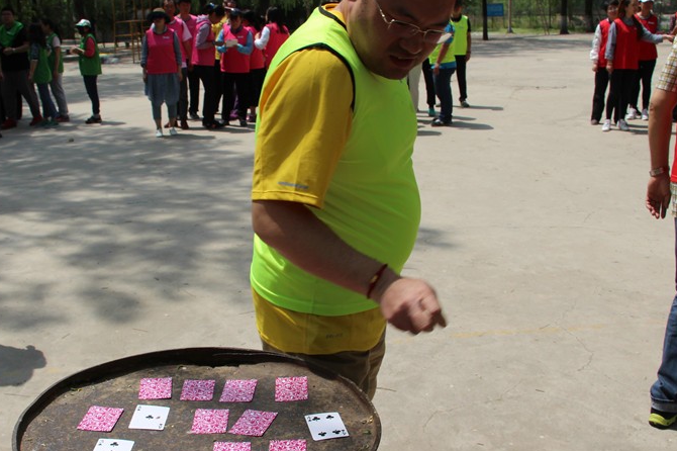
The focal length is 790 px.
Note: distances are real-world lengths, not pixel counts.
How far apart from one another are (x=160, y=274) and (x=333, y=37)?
3.81 meters

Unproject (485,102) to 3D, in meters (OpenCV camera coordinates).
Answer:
(2.54, -2.12, 13.90)

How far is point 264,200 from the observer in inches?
67.8

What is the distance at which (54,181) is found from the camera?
8239 mm

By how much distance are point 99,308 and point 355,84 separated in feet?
11.4

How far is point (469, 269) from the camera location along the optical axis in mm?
5438

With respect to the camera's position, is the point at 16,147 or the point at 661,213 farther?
the point at 16,147

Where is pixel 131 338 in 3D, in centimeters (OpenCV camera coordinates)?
(-117, 64, 439)

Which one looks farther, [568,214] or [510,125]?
[510,125]

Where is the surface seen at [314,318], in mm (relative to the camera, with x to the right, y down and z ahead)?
(-66, 254, 2147)

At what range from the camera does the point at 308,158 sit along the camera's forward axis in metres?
1.69

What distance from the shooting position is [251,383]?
2.02 m

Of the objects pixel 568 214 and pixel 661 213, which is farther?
pixel 568 214

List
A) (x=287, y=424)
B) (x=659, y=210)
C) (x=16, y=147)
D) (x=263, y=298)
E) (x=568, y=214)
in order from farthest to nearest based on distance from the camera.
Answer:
(x=16, y=147) > (x=568, y=214) > (x=659, y=210) > (x=263, y=298) > (x=287, y=424)

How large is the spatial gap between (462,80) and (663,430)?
986cm

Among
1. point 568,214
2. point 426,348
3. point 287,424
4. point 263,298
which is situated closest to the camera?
point 287,424

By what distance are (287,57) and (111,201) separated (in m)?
5.91

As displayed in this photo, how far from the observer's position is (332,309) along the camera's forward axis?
2.12 m

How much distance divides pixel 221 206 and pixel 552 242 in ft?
9.39

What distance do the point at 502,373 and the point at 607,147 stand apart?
6482 mm

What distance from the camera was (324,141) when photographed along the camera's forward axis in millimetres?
1702

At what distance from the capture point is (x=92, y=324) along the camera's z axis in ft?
15.1

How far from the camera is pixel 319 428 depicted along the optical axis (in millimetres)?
1842
